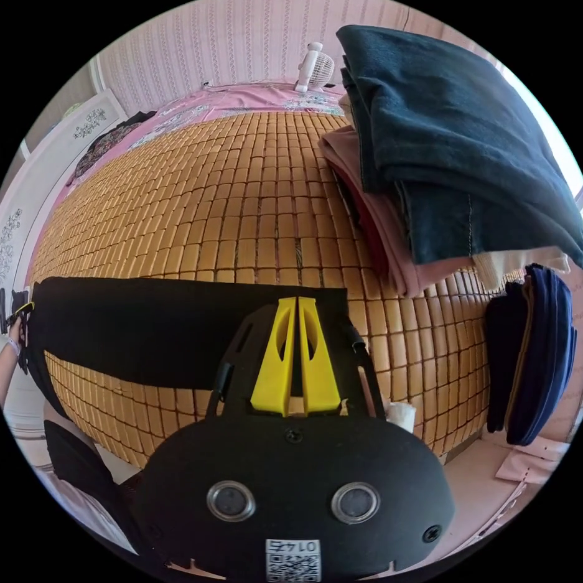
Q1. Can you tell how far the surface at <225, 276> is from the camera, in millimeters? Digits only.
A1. 179

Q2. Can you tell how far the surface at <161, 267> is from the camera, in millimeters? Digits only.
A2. 181

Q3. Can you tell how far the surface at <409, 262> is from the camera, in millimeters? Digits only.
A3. 131

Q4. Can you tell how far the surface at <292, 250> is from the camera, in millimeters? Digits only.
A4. 192

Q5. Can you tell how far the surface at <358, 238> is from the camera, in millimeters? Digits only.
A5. 199

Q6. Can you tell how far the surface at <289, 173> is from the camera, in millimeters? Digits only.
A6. 239

